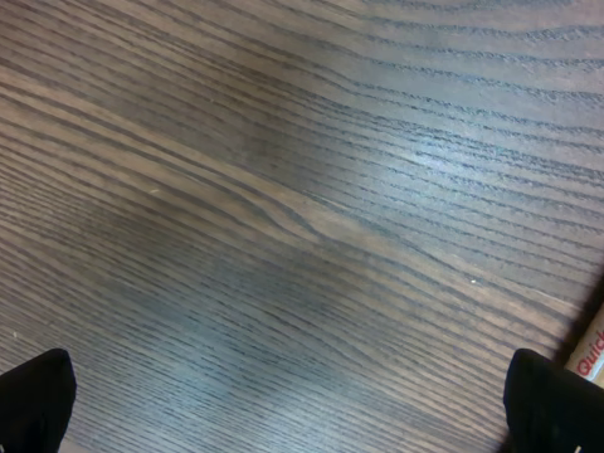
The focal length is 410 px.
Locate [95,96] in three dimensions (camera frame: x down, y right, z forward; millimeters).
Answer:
(-57, -91, 174)

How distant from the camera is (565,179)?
17.5 centimetres

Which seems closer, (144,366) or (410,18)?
(410,18)

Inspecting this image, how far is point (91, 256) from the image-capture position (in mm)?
184

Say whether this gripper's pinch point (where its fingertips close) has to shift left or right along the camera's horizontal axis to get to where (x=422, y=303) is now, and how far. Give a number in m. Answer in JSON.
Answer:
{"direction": "right", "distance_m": 0.059}

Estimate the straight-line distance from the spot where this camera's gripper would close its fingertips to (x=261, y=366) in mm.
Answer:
102

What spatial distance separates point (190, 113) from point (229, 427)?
0.148 m

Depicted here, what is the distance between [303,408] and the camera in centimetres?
19.4

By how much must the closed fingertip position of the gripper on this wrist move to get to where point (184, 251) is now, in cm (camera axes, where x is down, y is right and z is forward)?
(-2.3, -4.8, 8.8)

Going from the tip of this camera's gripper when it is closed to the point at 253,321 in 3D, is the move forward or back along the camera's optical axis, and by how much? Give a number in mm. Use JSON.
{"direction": "forward", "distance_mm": 93}

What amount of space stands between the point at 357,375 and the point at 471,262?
7.2 cm

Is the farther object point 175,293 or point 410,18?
point 175,293

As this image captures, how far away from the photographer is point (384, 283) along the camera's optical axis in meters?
0.184

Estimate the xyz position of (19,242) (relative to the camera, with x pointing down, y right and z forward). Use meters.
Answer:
(0.007, -0.133, 0.184)

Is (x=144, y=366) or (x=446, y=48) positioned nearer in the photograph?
(x=446, y=48)

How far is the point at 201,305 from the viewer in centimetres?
18.7

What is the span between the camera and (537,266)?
0.593ft

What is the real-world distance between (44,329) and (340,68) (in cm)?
18.3

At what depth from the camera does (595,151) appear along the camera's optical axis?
17.3 centimetres

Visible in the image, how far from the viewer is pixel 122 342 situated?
0.191m

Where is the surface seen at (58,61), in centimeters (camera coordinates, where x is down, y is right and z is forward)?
(-7.2, -10.6, 17.2)

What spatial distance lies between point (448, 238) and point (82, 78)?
0.174 m

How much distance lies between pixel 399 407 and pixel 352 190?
4.08 inches

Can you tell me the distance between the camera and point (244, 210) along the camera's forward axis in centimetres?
18.0

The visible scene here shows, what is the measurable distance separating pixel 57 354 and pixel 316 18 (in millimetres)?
151
